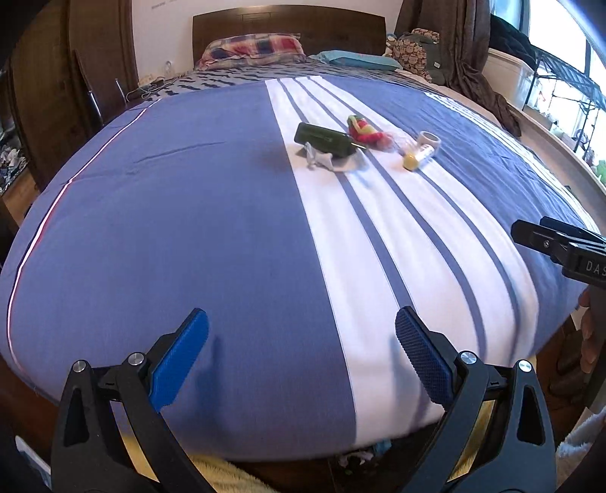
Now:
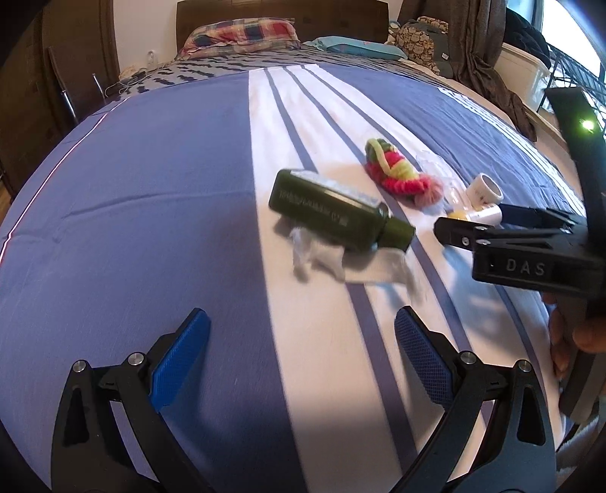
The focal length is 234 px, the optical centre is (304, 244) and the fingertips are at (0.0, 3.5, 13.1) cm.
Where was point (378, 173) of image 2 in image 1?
[355, 134]
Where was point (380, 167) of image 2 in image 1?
[355, 130]
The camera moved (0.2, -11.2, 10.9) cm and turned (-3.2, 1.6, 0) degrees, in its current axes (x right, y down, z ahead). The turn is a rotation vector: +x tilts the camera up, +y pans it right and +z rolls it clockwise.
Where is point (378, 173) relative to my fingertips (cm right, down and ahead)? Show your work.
In image 1: (355, 134)
Lens distortion: too large to triangulate
Depth by eye: about 17.7 cm
Right of the camera: about 6.1 cm
Down from the camera: about -5.8 cm
From the fingertips = (right, down, depth) - fingertips = (6.1, -5.8, 17.7) - (0.0, 3.5, 13.1) = (6.1, -9.3, 4.6) cm
Between the fingers? no
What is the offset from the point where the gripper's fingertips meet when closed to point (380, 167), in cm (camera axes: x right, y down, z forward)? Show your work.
In image 1: (355, 130)
Lens distortion: too large to triangulate
Depth by eye: about 17.4 cm
Right of the camera: about 6.1 cm
Down from the camera: about -6.2 cm
From the fingertips = (right, down, depth) - fingertips = (6.1, -6.2, 17.4) - (0.0, 3.5, 13.1) = (6.1, -9.7, 4.3) cm
Between the fingers? no
